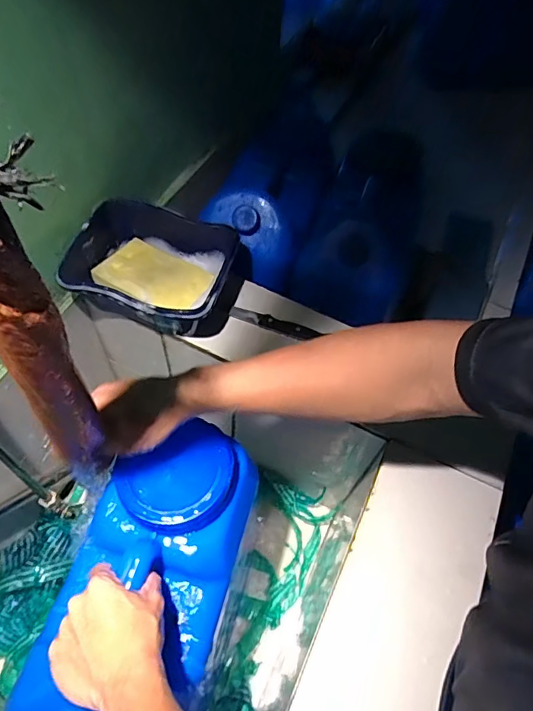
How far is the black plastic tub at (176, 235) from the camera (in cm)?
64.6
